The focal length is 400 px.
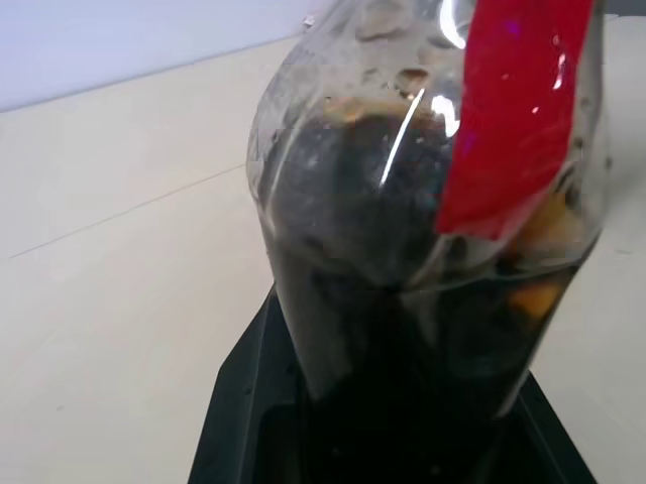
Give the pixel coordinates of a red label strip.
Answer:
[510, 112]

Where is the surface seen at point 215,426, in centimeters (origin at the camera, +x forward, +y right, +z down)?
(6.0, -1.6, 2.8)

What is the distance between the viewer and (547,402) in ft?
0.222

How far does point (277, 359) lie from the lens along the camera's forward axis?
0.210ft

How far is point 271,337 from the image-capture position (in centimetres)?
6.7

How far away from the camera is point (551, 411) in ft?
0.216

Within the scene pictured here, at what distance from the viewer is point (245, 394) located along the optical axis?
6.2cm

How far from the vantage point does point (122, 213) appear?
0.282 metres

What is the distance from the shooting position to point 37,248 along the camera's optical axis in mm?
260

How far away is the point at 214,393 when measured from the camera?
78mm

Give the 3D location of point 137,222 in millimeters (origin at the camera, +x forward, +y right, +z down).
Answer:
(272, -127, -14)

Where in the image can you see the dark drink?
(404, 383)
